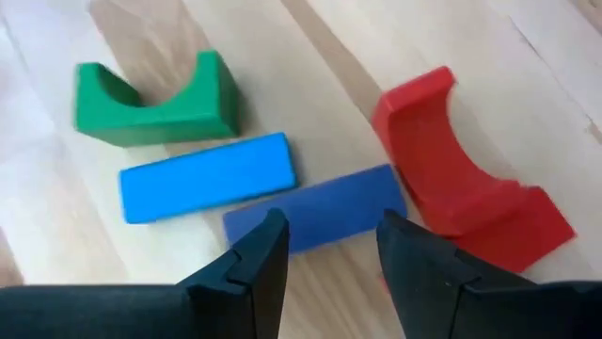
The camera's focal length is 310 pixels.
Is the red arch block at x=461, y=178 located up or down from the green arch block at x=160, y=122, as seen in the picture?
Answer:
down
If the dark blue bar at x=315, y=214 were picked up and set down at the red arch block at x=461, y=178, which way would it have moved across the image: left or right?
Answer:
right
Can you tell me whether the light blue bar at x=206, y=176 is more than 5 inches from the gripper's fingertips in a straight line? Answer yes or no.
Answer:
no
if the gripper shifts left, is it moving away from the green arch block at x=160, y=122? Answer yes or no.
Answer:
no
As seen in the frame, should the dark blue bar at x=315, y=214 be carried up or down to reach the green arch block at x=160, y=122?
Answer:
up
